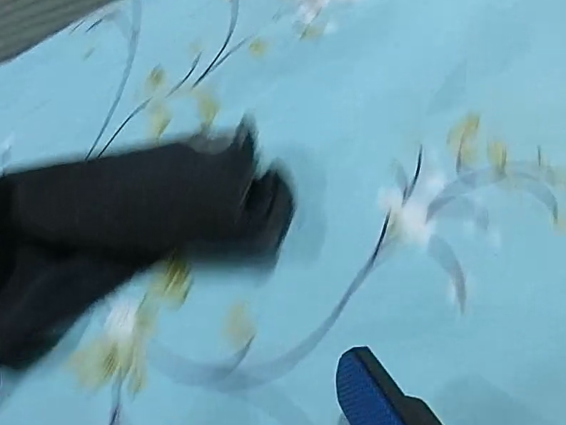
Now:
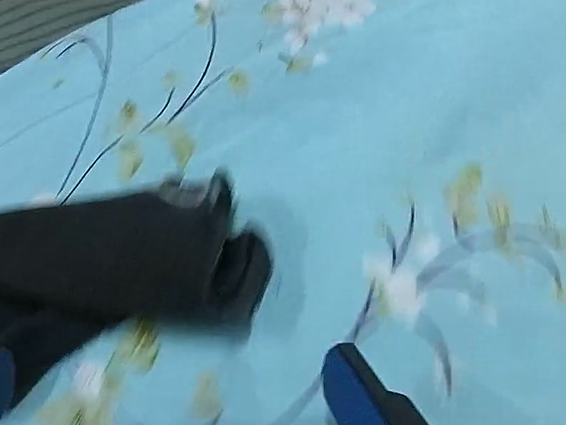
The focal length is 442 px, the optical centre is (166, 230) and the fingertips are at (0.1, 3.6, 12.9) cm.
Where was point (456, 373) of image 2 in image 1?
[469, 291]
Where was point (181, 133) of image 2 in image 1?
[206, 95]
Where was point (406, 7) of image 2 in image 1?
out of view
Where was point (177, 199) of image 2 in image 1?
[205, 147]
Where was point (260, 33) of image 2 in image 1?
[277, 7]
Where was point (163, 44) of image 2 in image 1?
[187, 17]
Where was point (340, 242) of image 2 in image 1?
[357, 179]
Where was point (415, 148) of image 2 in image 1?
[421, 99]
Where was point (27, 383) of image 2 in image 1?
[56, 333]
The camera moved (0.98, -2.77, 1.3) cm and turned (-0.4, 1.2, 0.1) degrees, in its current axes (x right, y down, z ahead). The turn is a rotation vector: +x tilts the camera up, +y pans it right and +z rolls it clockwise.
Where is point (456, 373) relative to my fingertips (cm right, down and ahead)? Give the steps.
In image 1: (469, 291)
Lens distortion: too large to triangulate
Depth by eye ≈ 12.4 cm
Right of the camera ≈ 10.1 cm
Down from the camera ≈ 5.0 cm
From the fingertips = (right, down, depth) - fingertips = (10.1, 5.0, 12.4) - (0.1, 3.6, 12.9) = (10.0, 1.4, -0.5) cm
Would closing now pinch that exact spot? no
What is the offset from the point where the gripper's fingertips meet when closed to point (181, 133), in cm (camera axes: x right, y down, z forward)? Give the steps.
In image 1: (206, 95)
Lens distortion: too large to triangulate
Depth by eye ≈ 22.1 cm
Right of the camera = (x - centre x) * depth / focal length = (181 - 166) * 22.1 / 442 = 0.8 cm
Down from the camera = (y - centre y) * depth / focal length = (133 - 230) * 22.1 / 442 = -4.9 cm
From the fingertips = (right, down, depth) - fingertips = (0.8, -4.9, 22.1) - (0.1, 3.6, 12.9) = (0.7, -8.5, 9.2) cm
Would closing now pinch that exact spot? no
